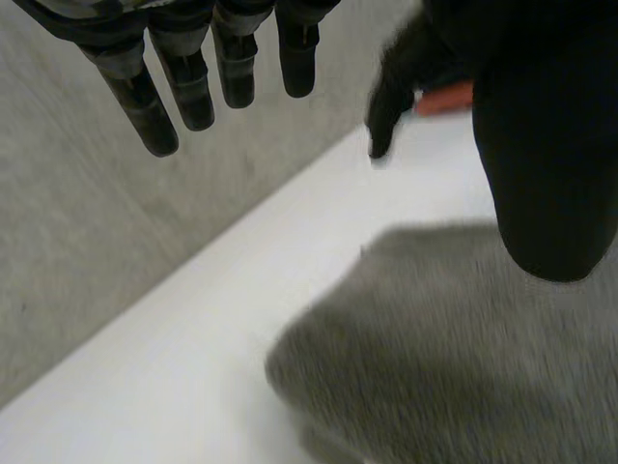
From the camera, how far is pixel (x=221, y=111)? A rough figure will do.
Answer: That's 69 cm.
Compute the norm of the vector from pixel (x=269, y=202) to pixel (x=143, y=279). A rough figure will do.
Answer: I'd say 26 cm.
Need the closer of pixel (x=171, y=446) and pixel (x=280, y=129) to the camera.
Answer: Pretty sure it's pixel (x=171, y=446).
